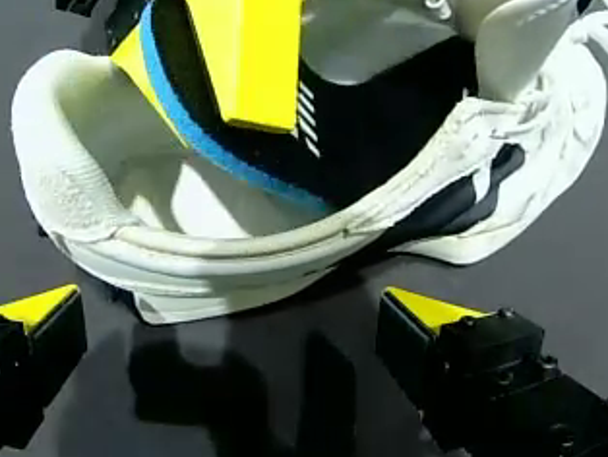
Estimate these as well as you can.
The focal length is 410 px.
Q: In the actual world, pixel x=500, y=66 is how far from pixel x=506, y=62? I need it in centimeters. Answer in a sentence.
A: A straight line from pixel x=500, y=66 to pixel x=506, y=62 would be 0.3 cm long.
Q: Estimate the true distance between pixel x=117, y=301 and pixel x=184, y=270. I need it in centimeters. Answer in a sentence.
A: The distance from pixel x=117, y=301 to pixel x=184, y=270 is 9.4 cm.
Q: Could you tell me how far apart pixel x=287, y=306 and pixel x=579, y=184 really are? I need it in centimeters. Answer in a sentence.
A: The 3D distance between pixel x=287, y=306 and pixel x=579, y=184 comes to 20.0 cm.
